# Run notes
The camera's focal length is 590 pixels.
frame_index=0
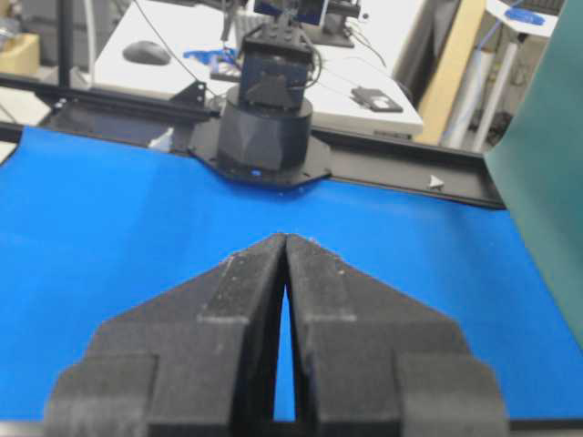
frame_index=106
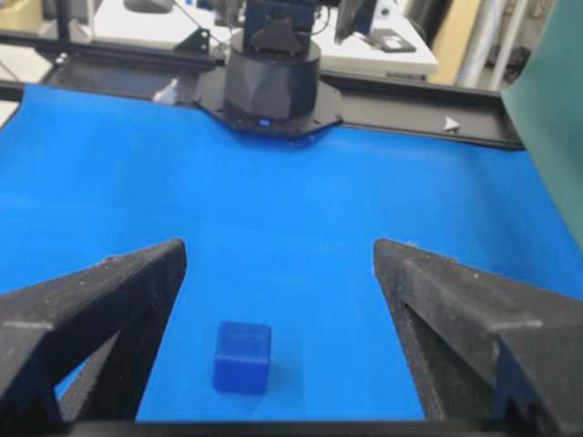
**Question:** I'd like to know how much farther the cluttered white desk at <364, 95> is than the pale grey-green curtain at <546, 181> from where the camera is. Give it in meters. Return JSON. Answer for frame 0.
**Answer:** {"answer_m": 0.497}

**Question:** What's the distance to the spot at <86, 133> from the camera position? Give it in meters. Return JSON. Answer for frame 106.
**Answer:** {"answer_m": 0.708}

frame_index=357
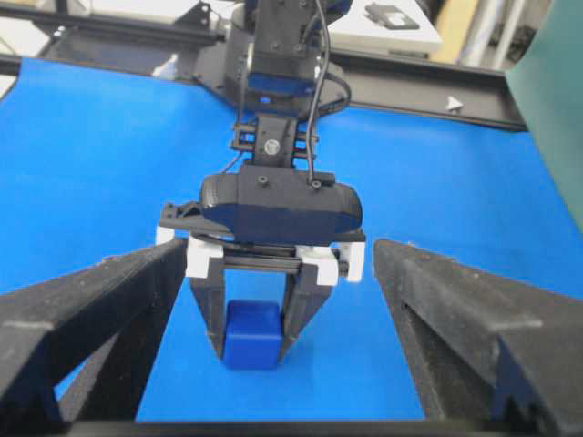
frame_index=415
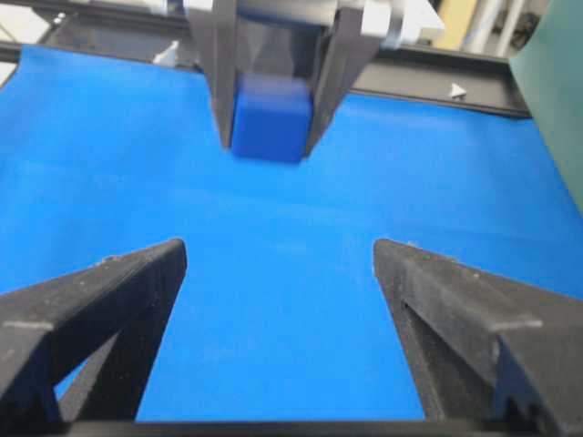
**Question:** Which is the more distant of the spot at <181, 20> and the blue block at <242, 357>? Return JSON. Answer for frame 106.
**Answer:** {"answer": "spot at <181, 20>"}

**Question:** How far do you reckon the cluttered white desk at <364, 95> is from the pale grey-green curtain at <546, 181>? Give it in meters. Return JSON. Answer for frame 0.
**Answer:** {"answer_m": 0.573}

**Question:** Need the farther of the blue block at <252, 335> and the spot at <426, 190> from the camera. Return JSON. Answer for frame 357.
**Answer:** {"answer": "spot at <426, 190>"}

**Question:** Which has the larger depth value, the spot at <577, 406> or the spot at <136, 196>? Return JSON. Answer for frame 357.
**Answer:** {"answer": "spot at <136, 196>"}

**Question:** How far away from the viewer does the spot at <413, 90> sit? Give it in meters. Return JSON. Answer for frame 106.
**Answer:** {"answer_m": 0.924}

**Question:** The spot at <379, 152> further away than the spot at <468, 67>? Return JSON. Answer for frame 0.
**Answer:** {"answer": false}

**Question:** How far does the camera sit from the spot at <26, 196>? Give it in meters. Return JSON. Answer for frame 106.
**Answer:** {"answer_m": 0.599}

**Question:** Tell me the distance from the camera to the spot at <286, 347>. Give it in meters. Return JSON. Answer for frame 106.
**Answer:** {"answer_m": 0.497}

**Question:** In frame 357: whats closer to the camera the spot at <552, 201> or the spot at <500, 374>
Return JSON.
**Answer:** {"answer": "spot at <500, 374>"}

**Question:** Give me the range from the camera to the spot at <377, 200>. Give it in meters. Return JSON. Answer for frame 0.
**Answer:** {"answer_m": 0.811}

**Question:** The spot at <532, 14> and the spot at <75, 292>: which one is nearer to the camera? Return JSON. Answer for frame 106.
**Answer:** {"answer": "spot at <75, 292>"}

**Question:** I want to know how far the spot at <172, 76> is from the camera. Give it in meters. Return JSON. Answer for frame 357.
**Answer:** {"answer_m": 0.788}

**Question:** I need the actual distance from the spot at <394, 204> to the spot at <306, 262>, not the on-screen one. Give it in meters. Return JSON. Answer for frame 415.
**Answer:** {"answer_m": 0.140}

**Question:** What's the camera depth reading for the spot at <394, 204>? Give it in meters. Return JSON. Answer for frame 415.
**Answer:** {"answer_m": 0.631}

